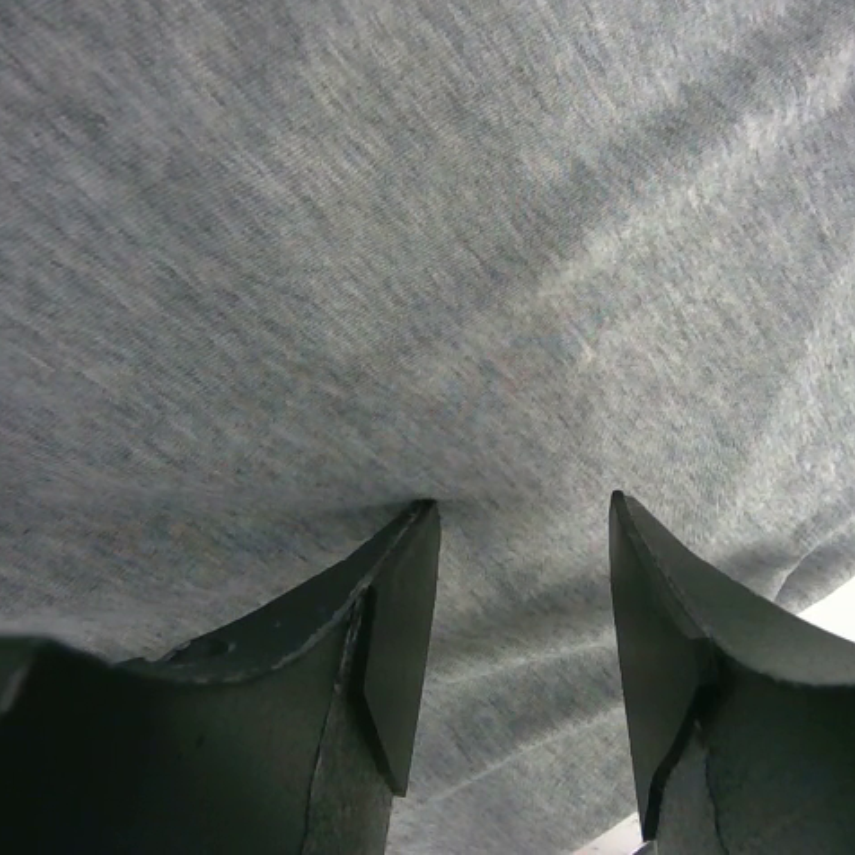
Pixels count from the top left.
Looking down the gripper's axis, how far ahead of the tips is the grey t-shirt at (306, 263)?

About 1.2 centimeters.

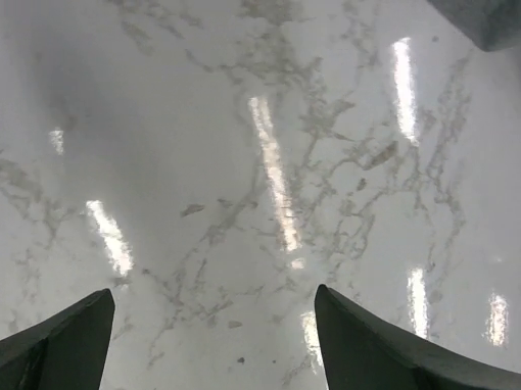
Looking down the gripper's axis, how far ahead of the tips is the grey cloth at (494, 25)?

About 16.2 centimeters.

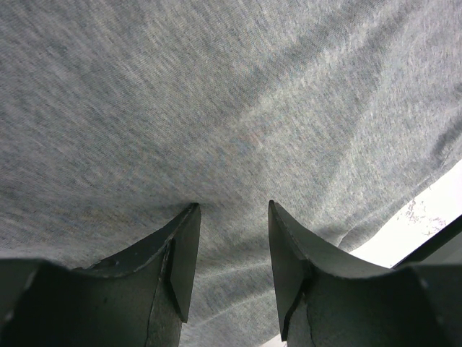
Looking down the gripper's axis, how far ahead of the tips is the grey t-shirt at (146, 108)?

About 1.4 centimeters.

